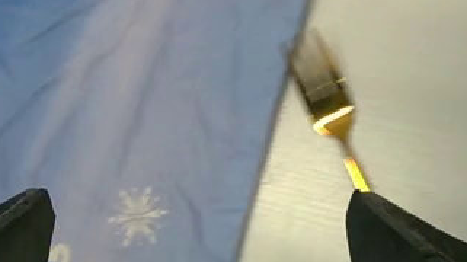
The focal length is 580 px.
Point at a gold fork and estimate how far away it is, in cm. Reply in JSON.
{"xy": [314, 72], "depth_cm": 31.0}
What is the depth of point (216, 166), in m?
0.32
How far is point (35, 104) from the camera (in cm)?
36.8
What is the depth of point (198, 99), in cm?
33.1
